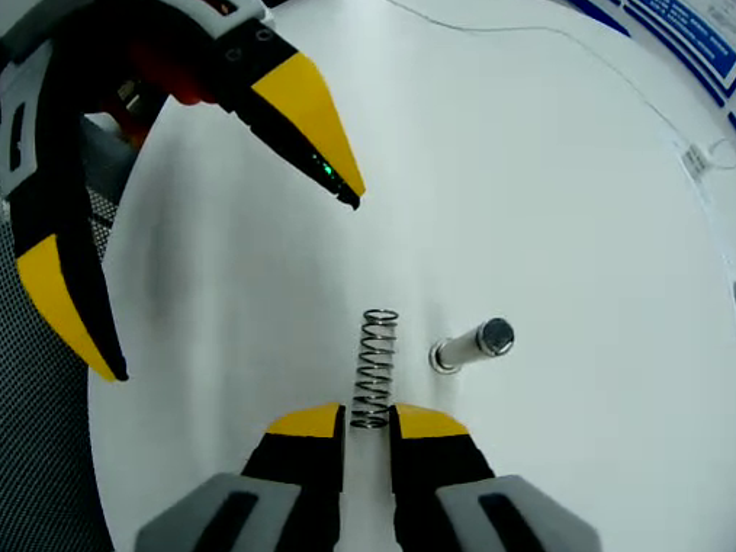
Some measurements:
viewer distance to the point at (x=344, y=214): 160 mm.
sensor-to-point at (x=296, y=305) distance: 142 mm.
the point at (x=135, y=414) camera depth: 118 mm.
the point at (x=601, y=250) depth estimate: 156 mm.
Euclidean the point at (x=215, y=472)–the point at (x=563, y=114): 353 mm.
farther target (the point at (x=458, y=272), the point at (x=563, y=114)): The point at (x=563, y=114).
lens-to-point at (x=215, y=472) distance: 112 mm.
